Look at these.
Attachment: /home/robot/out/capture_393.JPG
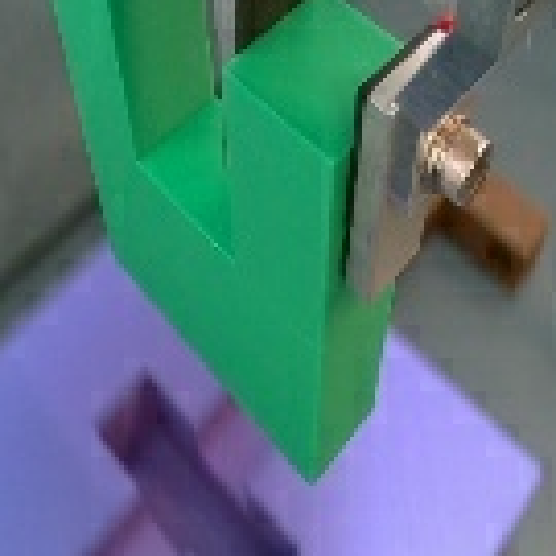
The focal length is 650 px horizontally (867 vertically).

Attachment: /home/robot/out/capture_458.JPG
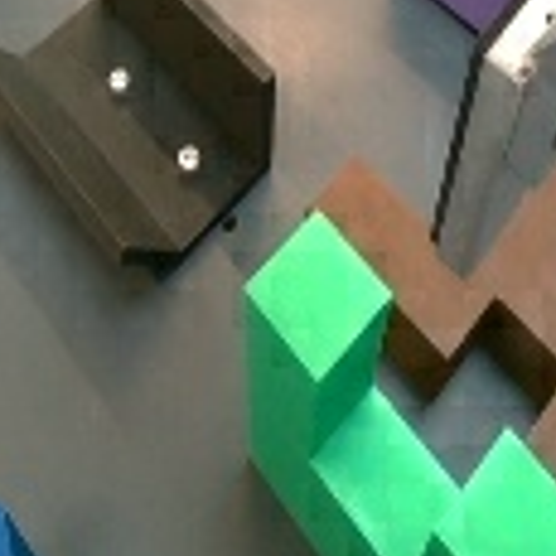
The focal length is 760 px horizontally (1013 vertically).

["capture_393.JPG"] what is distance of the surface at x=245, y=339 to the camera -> 19.0 centimetres
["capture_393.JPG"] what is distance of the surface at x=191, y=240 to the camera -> 19.0 centimetres
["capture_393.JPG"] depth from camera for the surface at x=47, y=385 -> 31.3 centimetres
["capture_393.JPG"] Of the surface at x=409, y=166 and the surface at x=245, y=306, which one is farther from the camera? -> The surface at x=245, y=306
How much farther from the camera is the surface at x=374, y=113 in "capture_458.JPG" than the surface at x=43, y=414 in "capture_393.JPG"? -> 6.0 centimetres
